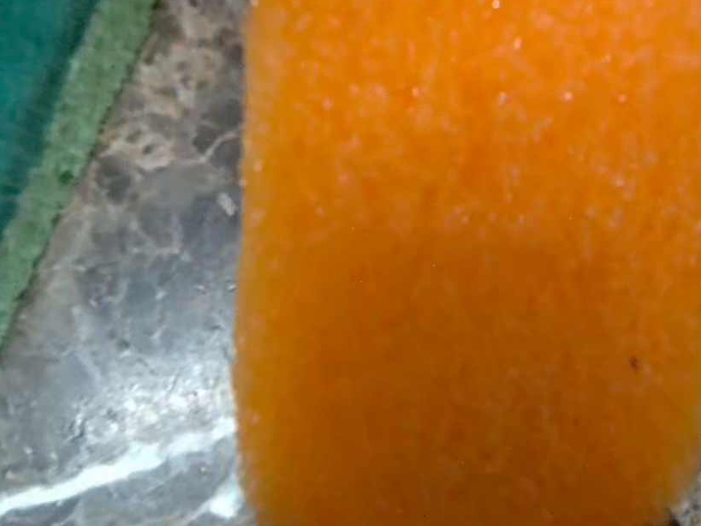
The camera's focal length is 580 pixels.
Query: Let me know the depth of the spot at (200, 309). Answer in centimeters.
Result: Approximately 12.2 centimeters
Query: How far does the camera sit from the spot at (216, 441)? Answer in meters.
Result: Approximately 0.131 meters
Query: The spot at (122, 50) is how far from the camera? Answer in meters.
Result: Approximately 0.104 meters
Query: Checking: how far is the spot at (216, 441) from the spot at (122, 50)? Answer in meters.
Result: Approximately 0.074 meters
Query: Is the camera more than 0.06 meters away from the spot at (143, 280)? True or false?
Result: True
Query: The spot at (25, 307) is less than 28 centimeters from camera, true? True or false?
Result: True
